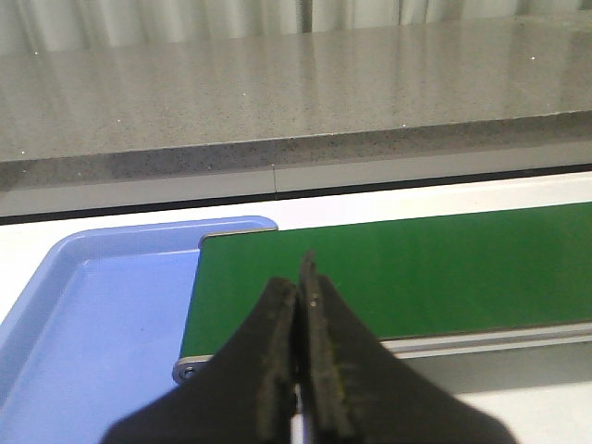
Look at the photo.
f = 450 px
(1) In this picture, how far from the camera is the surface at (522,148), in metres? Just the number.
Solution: 0.612
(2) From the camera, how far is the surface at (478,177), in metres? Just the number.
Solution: 0.641
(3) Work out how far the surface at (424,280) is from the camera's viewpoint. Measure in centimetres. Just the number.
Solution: 38.2
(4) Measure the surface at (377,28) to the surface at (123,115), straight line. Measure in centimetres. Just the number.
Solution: 67.6
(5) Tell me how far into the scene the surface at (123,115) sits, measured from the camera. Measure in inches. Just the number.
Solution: 27.1
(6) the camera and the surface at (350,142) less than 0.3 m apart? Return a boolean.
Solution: false
